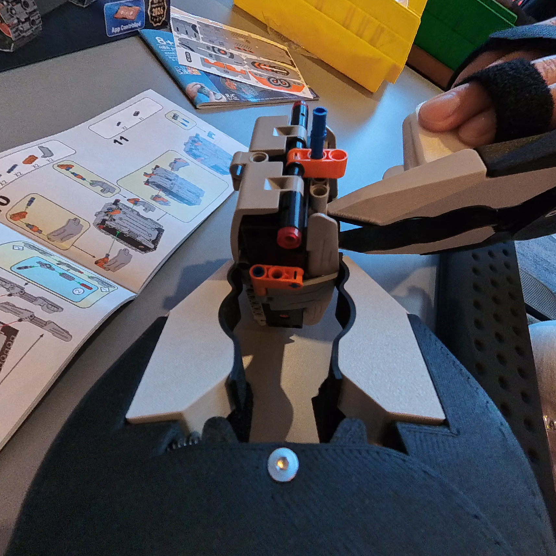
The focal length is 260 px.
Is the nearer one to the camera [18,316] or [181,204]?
[18,316]

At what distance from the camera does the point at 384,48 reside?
15.15 inches

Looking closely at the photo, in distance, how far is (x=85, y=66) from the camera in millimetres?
254

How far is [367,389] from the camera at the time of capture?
0.066 meters

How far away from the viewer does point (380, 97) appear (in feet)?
1.445

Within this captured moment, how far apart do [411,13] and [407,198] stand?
407 millimetres

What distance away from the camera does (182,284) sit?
18.4 centimetres

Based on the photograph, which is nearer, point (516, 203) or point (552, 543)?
point (552, 543)

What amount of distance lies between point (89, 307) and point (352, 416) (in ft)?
0.473

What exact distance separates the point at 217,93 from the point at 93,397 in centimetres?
32.2

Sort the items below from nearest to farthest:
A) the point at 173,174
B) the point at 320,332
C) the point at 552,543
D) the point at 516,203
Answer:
the point at 552,543 < the point at 516,203 < the point at 320,332 < the point at 173,174

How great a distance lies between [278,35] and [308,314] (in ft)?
1.589

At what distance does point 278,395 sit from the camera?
168mm

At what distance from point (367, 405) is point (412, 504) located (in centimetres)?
2.2

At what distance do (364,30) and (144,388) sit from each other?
0.520 meters

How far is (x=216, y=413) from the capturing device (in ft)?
0.232

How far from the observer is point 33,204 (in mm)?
171

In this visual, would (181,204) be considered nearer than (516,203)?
No

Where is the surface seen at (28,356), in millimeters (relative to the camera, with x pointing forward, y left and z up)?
(130, 117, -37)

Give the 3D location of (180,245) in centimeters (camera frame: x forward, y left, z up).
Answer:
(19.7, 7.1, 2.3)

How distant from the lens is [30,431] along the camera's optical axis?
128mm

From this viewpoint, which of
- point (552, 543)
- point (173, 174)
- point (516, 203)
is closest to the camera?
point (552, 543)

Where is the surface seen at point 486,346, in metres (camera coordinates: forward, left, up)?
(0.215, -0.179, -0.059)
